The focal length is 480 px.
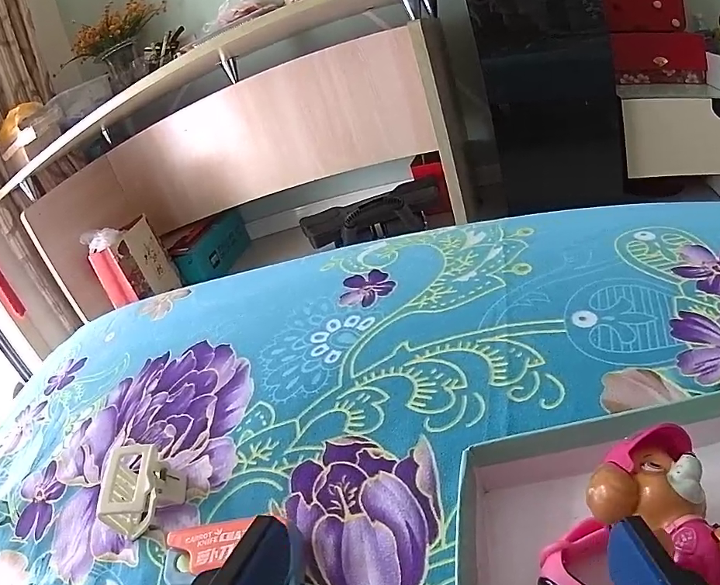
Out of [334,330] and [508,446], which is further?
[334,330]

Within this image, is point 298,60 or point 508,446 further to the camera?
point 298,60

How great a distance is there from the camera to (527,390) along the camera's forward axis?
8.90 inches

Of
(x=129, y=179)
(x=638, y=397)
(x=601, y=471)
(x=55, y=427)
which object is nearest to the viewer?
(x=601, y=471)

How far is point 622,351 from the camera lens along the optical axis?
0.732 feet

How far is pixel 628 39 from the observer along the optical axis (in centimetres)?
105.2

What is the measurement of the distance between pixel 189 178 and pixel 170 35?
54.9cm

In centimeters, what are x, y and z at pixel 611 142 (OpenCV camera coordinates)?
(61.2, -41.6, 105.7)

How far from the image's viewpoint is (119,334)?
18.82 inches

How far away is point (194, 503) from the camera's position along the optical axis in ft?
0.788

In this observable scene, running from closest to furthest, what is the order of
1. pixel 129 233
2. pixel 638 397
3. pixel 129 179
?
pixel 638 397, pixel 129 233, pixel 129 179

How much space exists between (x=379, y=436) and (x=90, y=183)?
164.3 centimetres

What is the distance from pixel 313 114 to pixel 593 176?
81.4 cm

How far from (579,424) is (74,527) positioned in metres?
0.322

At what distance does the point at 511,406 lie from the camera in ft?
0.727

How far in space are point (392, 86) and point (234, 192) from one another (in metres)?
0.629

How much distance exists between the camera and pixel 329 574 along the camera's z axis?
18.1 centimetres

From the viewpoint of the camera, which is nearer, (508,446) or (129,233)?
(508,446)

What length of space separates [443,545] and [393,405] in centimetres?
8.9

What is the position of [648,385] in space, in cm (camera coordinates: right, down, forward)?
(14.1, 4.1, 19.9)

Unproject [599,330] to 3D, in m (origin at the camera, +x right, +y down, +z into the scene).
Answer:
(0.132, 0.017, 0.240)

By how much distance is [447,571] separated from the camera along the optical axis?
163 millimetres

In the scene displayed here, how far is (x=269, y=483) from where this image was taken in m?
0.233
